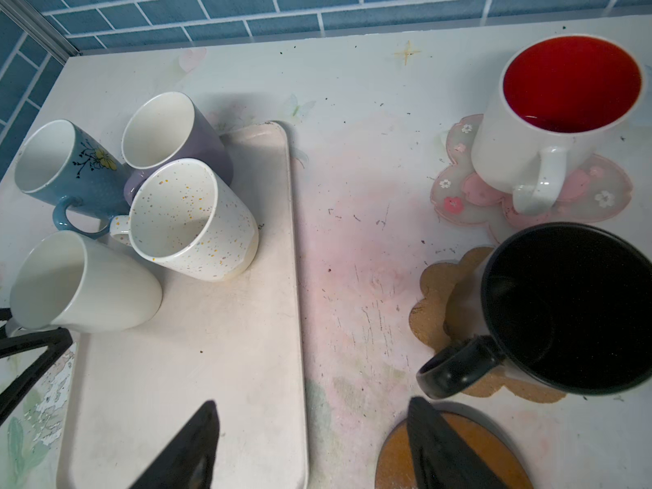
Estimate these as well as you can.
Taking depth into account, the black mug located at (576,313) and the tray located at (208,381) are 31.4 centimeters apart.
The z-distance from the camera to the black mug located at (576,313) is 20.0 centimeters.
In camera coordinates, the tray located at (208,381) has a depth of 27.0 centimeters.
